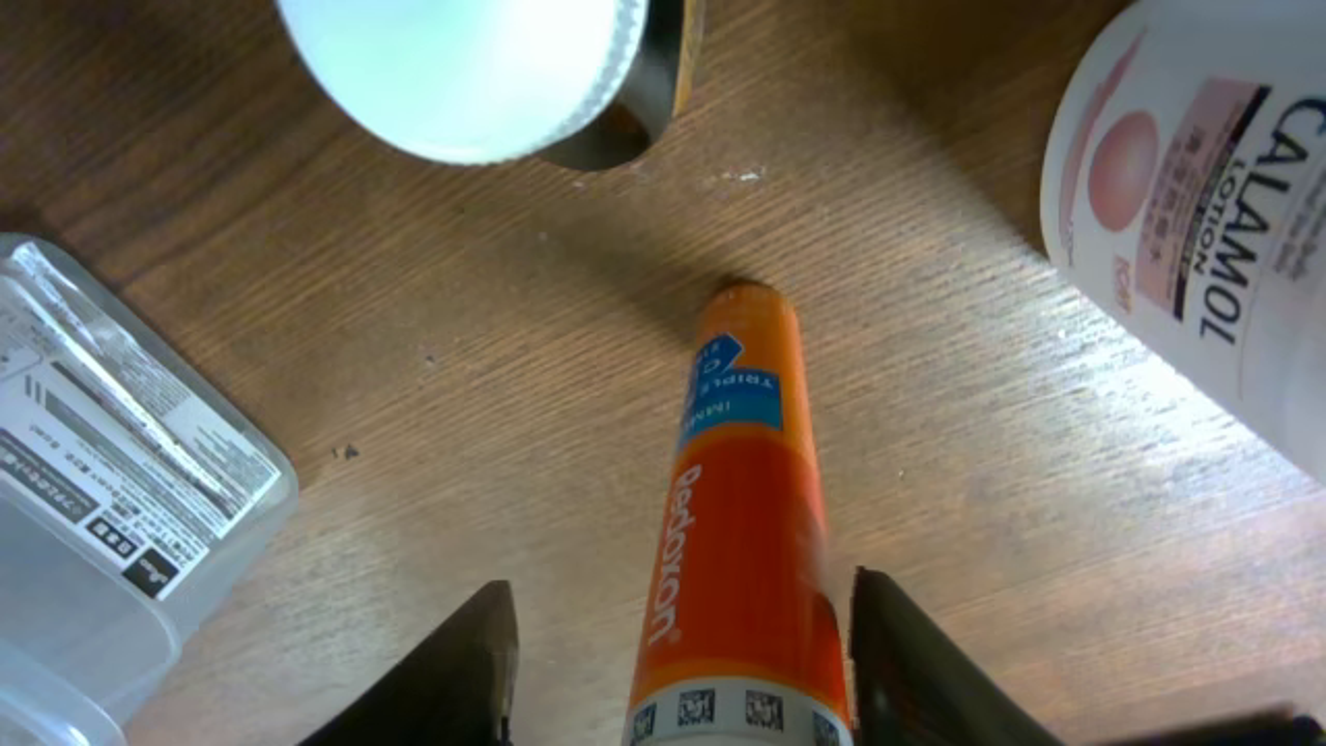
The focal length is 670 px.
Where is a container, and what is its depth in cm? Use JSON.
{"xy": [150, 488], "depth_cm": 17.9}
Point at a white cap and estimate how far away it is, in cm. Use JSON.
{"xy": [471, 79], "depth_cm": 5.5}
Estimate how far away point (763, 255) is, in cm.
17.4
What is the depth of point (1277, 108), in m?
0.089
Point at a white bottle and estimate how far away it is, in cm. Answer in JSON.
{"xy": [1186, 158], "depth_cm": 10.4}
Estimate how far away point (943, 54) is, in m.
0.148
